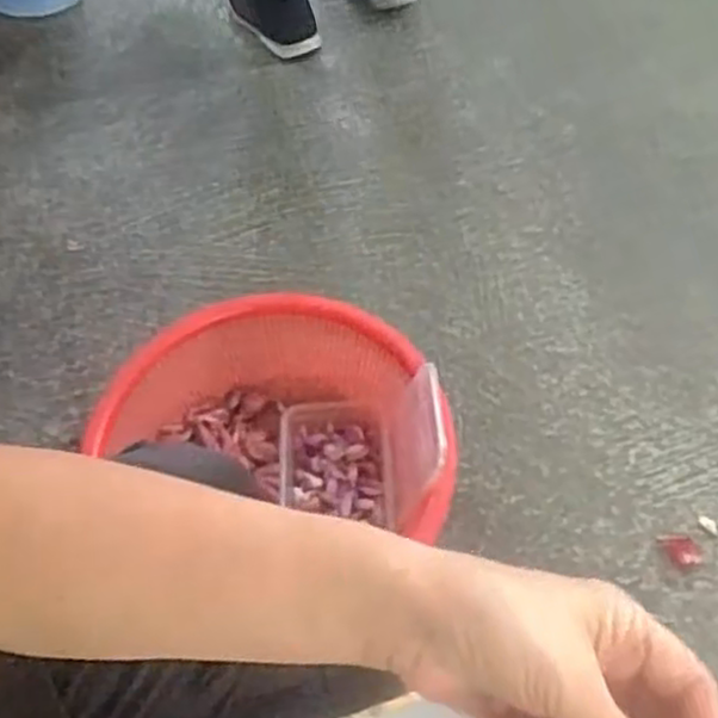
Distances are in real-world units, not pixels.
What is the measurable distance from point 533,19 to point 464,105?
25.2cm

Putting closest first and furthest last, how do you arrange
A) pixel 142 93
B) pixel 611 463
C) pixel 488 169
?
pixel 611 463 < pixel 488 169 < pixel 142 93

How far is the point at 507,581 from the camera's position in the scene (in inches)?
13.34

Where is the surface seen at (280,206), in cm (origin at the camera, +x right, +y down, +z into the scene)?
(-10.4, -20.5, 113.0)

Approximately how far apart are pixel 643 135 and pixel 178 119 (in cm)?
67.2

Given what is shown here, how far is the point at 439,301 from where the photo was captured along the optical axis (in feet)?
3.45

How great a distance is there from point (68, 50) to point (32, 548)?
116.9 centimetres

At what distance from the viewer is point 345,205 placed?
112.9cm

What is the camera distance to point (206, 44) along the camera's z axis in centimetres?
132.1

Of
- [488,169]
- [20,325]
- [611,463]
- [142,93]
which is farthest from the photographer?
[142,93]

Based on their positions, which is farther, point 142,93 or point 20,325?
point 142,93

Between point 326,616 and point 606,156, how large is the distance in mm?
972

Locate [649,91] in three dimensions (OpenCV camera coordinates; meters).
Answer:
(0.436, -0.402, 1.234)

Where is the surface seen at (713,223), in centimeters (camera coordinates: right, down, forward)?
(47.0, -18.1, 110.6)

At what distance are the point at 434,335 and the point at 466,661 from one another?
0.71m

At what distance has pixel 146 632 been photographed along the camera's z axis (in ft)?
1.19

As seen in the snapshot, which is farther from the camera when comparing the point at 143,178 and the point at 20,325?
the point at 143,178

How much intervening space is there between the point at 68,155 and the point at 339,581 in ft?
3.30

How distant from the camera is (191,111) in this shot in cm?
123.7

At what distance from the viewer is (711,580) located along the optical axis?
0.86m

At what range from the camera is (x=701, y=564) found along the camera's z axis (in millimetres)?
869

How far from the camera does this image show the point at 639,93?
122.8 cm

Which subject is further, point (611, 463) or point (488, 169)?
point (488, 169)
